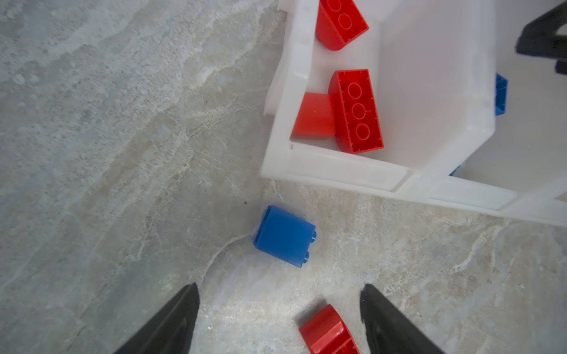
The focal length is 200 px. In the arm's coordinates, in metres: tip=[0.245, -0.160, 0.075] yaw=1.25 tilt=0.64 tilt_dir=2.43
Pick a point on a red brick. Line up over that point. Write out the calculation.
Red brick: pixel (327, 332)
Spot straight below the gripper: (258, 258)
Error right in the picture ≈ 0.049 m
Error up in the picture ≈ -0.048 m
Picture right, in the arm's axes = (cos(yaw), sin(yaw)) = (cos(1.25), sin(1.25)) = (0.315, 0.949)
Picture up, in the arm's axes = (-sin(yaw), cos(yaw)) = (-0.949, 0.315)
Move = error right * picture right + error up * picture up = 0.049 * (0.315, 0.949) + (-0.048) * (-0.949, 0.315) = (0.061, 0.031) m
Target = tip + move = (0.245, -0.160) + (0.061, 0.031) = (0.306, -0.129) m
Length of the move = sqrt(0.061^2 + 0.031^2) = 0.068 m
Lined up already (within 0.02 m)? 0.068 >= 0.02, so no
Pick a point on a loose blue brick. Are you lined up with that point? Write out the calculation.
Loose blue brick: pixel (283, 236)
Spot straight below the gripper: (258, 258)
Error right in the picture ≈ 0.016 m
Error up in the picture ≈ 0.017 m
Picture right, in the arm's axes = (cos(yaw), sin(yaw)) = (cos(1.25), sin(1.25)) = (0.315, 0.949)
Picture up, in the arm's axes = (-sin(yaw), cos(yaw)) = (-0.949, 0.315)
Move = error right * picture right + error up * picture up = 0.016 * (0.315, 0.949) + 0.017 * (-0.949, 0.315) = (-0.011, 0.021) m
Target = tip + move = (0.245, -0.160) + (-0.011, 0.021) = (0.234, -0.139) m
Length of the move = sqrt((-0.011)^2 + 0.021^2) = 0.024 m
Lined up (within 0.02 m)? 0.024 >= 0.02, so no
